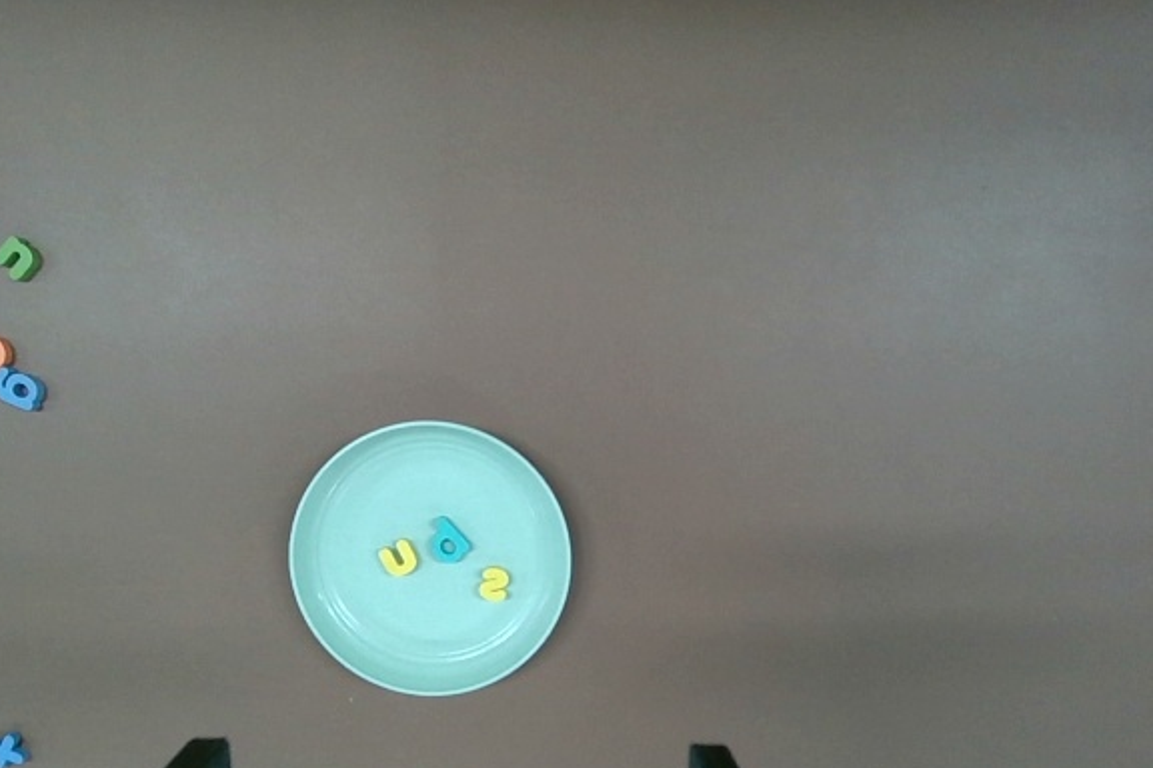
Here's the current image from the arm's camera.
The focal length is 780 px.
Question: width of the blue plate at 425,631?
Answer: about 7.8 inches

